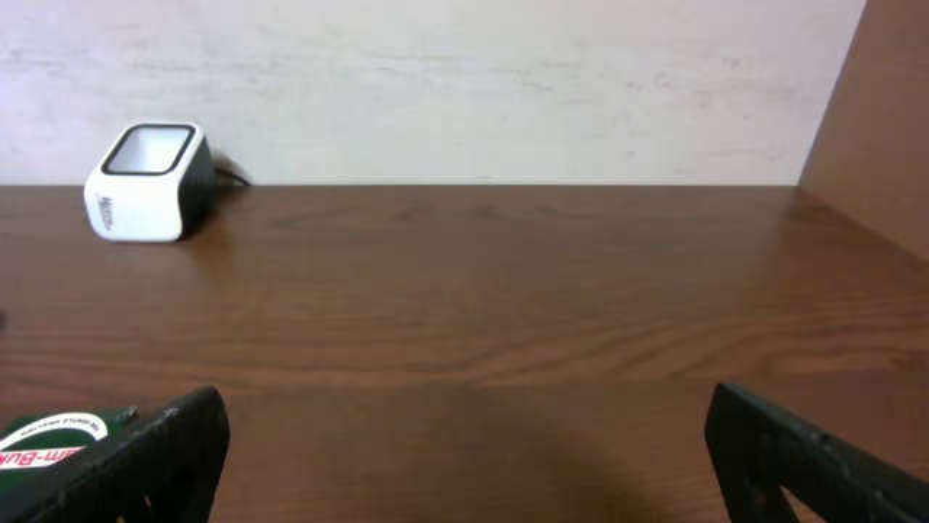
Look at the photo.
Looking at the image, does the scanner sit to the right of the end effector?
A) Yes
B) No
B
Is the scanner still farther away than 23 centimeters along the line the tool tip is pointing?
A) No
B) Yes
B
